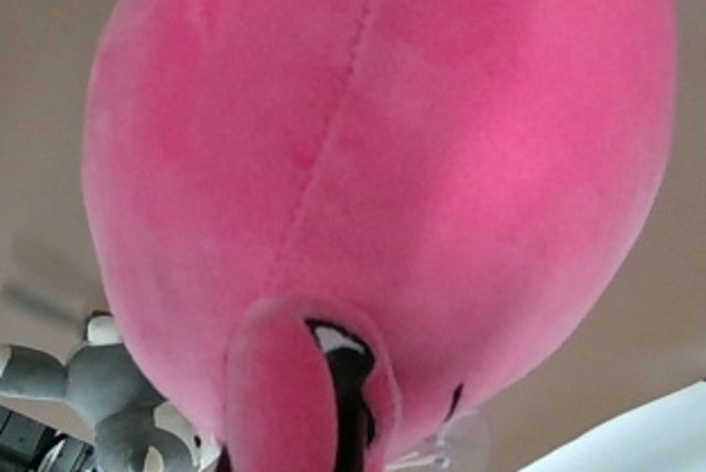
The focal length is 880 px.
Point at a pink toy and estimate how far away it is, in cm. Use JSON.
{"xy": [382, 86], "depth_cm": 15.7}
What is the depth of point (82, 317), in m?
0.970
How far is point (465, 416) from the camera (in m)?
0.176
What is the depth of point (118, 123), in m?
0.180
